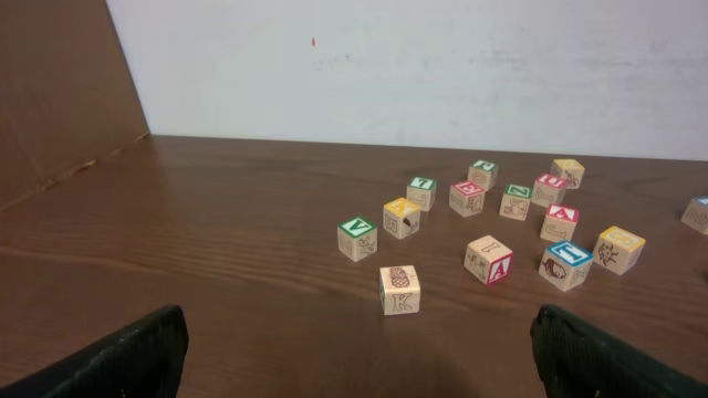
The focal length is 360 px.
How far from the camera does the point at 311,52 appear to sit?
579 millimetres

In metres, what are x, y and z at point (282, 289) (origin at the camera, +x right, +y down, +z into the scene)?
(-0.070, 0.085, 0.342)

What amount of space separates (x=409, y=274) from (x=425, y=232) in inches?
4.32

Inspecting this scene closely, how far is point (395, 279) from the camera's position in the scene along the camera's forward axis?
12.01 inches

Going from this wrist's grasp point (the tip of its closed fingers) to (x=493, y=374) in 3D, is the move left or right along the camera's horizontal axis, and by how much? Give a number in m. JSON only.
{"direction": "right", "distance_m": 0.102}

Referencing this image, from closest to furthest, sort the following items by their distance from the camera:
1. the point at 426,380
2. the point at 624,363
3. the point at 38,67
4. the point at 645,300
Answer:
the point at 624,363, the point at 426,380, the point at 645,300, the point at 38,67

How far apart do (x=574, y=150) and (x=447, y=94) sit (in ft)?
0.74

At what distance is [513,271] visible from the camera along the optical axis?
351 mm

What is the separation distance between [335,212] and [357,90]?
9.75 inches

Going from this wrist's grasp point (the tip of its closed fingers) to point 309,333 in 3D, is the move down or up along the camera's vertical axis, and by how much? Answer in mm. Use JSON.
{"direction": "down", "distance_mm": 77}

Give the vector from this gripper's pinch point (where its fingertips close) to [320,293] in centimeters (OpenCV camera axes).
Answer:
(-3.3, 5.4, 24.0)

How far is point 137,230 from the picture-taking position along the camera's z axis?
42.9 cm

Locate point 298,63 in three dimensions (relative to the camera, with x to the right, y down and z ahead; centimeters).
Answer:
(-9.6, -22.5, 59.2)

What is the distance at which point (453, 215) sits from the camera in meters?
0.44

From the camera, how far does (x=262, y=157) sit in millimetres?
602

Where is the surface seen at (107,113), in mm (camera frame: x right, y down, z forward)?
(-435, -152, 623)

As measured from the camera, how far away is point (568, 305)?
1.028 ft

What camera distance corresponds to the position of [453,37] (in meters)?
0.53

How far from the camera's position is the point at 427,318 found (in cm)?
30.6

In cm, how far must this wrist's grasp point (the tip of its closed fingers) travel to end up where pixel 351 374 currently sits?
19.6

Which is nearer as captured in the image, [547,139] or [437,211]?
[437,211]

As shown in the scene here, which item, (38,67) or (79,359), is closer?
(79,359)

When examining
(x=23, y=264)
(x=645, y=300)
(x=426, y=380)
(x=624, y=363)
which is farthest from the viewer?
(x=23, y=264)

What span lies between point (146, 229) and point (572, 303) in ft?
1.52

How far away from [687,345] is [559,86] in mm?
385

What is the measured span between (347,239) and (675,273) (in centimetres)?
31.8

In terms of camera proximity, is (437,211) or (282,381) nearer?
(282,381)
